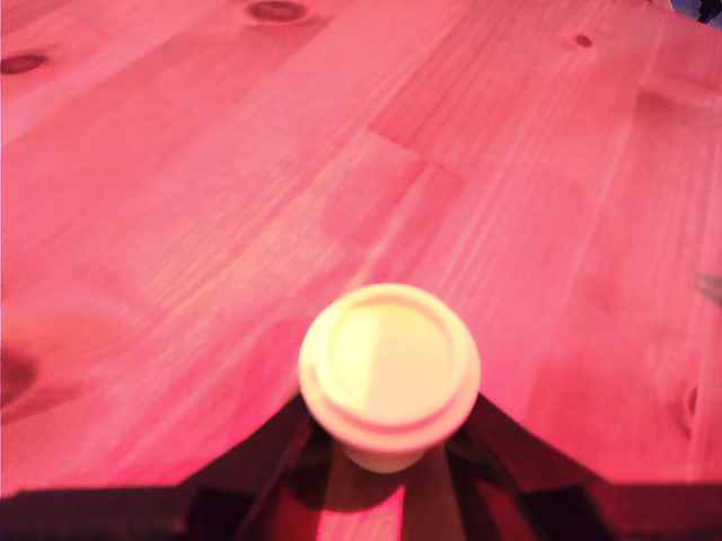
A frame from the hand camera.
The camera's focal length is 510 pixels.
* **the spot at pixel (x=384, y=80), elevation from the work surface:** 0.0 centimetres.
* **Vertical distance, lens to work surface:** 12.9 centimetres.
